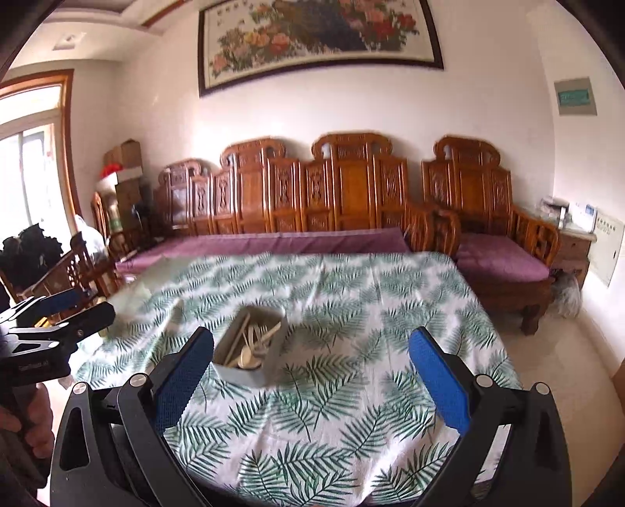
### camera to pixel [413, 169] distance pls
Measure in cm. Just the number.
140.3

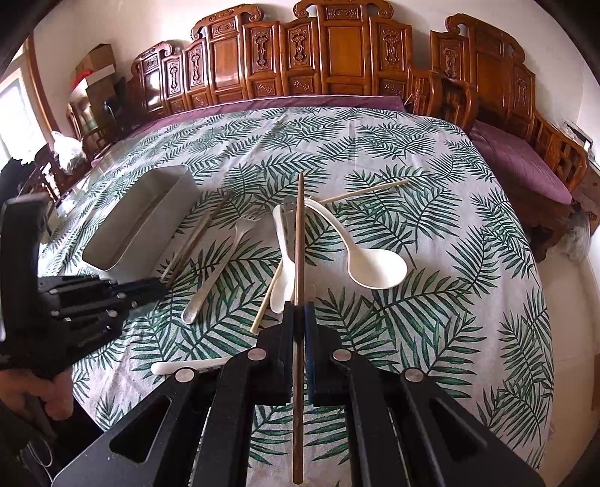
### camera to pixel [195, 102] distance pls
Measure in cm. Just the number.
121.0

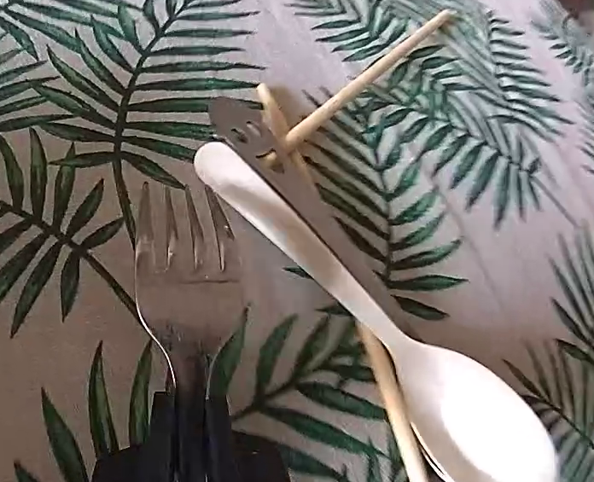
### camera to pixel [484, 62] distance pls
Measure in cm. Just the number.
28.1

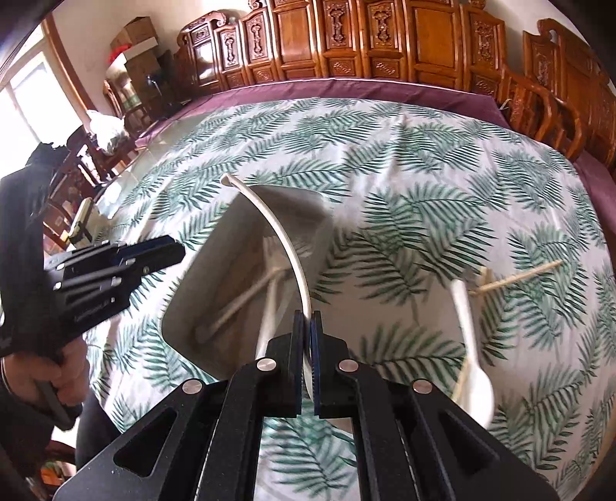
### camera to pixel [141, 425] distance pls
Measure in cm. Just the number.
4.4

